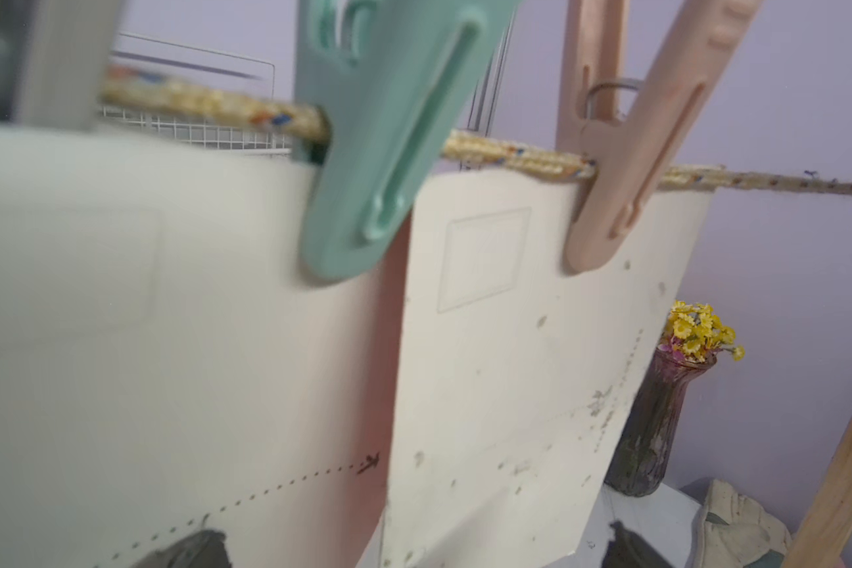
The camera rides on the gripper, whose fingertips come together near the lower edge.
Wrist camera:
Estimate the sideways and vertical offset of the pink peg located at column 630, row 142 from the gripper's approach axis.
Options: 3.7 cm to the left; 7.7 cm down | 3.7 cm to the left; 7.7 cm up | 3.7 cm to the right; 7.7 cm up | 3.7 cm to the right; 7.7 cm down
3.7 cm to the right; 7.7 cm up
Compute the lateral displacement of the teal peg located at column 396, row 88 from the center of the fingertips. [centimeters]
0.3 cm to the left
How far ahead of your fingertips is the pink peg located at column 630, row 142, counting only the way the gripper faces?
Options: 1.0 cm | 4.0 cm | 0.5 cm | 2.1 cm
2.1 cm
